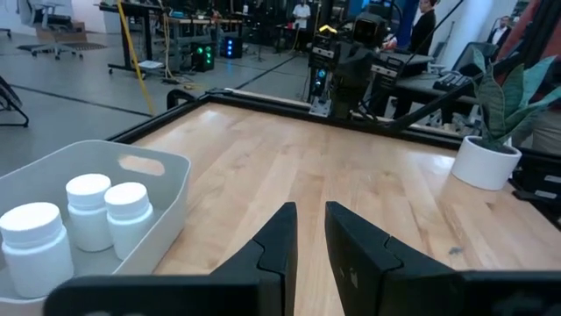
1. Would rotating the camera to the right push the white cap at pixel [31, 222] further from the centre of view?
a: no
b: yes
b
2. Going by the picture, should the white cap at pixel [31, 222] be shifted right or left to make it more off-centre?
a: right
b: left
b
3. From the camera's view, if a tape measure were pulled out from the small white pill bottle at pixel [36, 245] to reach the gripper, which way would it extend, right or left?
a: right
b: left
a
